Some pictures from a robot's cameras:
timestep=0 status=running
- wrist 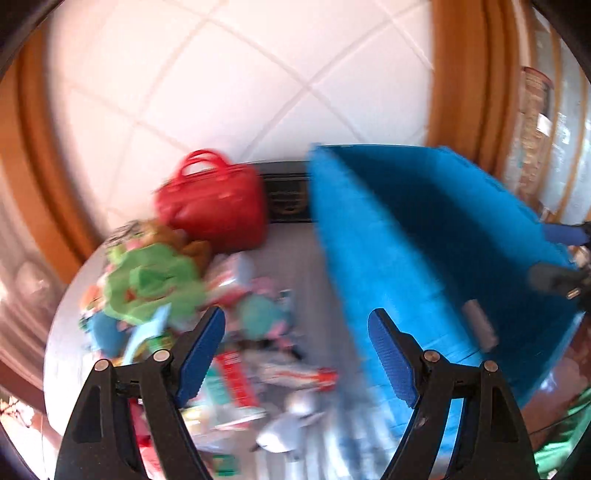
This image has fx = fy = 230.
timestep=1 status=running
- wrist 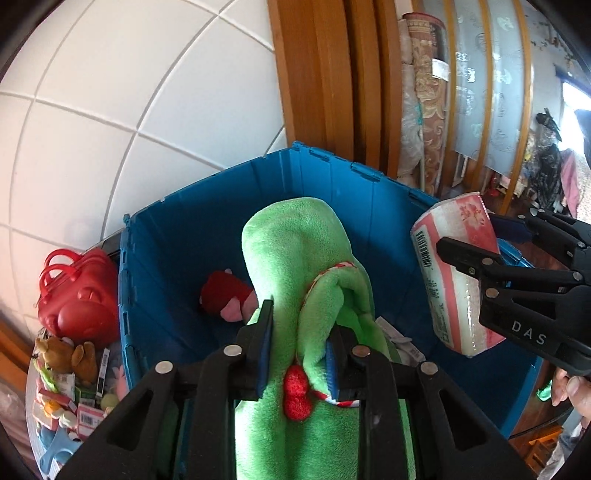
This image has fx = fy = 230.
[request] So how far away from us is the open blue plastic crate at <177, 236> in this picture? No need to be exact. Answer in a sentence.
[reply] From the viewpoint of this photo, the open blue plastic crate at <177, 236> is 16 inches away.
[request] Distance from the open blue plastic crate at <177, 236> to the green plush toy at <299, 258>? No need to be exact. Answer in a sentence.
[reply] Between the green plush toy at <299, 258> and the open blue plastic crate at <177, 236>, the distance is 15 inches.
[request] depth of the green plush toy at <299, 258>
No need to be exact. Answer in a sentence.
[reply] The estimated depth of the green plush toy at <299, 258> from the camera is 5 inches.
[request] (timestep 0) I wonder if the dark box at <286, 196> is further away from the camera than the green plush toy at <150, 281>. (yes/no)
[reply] Yes.
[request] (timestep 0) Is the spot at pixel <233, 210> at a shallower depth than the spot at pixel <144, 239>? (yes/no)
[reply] No.
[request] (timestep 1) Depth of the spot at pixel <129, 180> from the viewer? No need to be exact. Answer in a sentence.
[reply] The spot at pixel <129, 180> is at a depth of 19 inches.
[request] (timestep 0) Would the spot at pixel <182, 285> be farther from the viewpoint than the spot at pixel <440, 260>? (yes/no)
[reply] No.
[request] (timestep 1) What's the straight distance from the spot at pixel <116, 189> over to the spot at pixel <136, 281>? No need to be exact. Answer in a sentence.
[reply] Measured point to point, the spot at pixel <116, 189> and the spot at pixel <136, 281> are 16 inches apart.
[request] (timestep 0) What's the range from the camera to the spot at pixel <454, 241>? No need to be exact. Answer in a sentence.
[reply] The distance between the lens and the spot at pixel <454, 241> is 18 inches.
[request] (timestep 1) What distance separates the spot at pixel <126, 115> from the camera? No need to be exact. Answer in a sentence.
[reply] Measured from the camera, the spot at pixel <126, 115> is 15 inches away.
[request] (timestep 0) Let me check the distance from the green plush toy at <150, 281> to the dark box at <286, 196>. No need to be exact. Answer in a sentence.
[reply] In the real scene, the green plush toy at <150, 281> and the dark box at <286, 196> are separated by 18 inches, point to point.
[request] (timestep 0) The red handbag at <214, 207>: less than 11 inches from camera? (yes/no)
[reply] No.
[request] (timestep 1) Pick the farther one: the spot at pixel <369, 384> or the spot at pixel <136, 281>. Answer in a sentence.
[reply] Ranking the spot at pixel <369, 384> and the spot at pixel <136, 281> by depth, the farther comes out as the spot at pixel <136, 281>.
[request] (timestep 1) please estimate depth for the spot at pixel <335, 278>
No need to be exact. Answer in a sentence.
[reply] The camera's distance to the spot at pixel <335, 278> comes out to 4 inches.
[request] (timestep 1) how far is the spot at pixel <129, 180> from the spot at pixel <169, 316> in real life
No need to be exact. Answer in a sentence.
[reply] The distance from the spot at pixel <169, 316> to the spot at pixel <129, 180> is 17 inches.
